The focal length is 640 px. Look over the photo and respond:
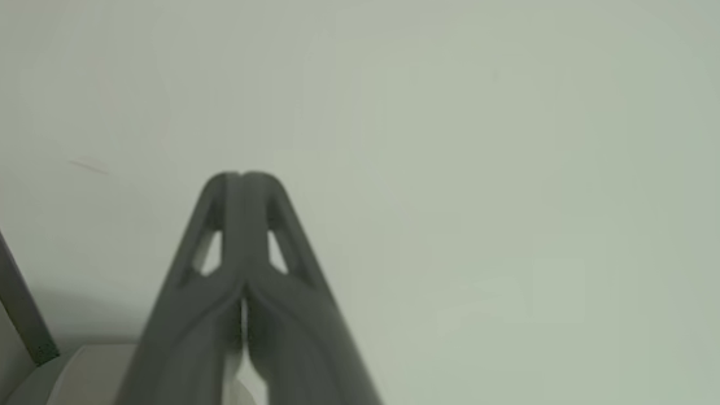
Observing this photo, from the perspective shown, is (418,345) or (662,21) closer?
(662,21)

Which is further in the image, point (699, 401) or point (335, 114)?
point (699, 401)

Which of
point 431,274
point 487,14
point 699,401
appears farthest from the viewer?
point 699,401

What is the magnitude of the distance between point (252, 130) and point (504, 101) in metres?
0.24

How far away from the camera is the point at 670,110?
63.0 cm

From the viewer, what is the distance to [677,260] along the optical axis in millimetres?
754

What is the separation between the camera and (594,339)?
2.733 ft

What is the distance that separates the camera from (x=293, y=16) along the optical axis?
0.56 meters

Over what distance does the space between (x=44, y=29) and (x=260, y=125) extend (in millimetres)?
232

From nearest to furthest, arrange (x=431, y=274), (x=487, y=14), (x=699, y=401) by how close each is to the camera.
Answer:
1. (x=487, y=14)
2. (x=431, y=274)
3. (x=699, y=401)

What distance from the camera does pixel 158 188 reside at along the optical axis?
2.252 ft

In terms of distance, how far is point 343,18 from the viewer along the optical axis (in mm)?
561

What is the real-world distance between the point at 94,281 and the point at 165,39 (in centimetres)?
36.5

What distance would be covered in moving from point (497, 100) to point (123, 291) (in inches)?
19.95

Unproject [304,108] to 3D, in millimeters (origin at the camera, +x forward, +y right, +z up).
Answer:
(621, -54, 90)

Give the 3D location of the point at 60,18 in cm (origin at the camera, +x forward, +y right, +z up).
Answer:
(55.1, -28.2, 17.0)

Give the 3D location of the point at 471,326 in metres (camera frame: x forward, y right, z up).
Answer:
(0.821, 0.129, -0.147)

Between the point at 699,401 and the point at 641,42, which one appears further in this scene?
the point at 699,401

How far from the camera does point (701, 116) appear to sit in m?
0.64

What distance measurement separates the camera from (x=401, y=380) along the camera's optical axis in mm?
889

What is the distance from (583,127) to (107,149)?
0.48m

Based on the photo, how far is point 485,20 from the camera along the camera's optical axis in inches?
22.26

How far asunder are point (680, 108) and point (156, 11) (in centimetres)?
49.2
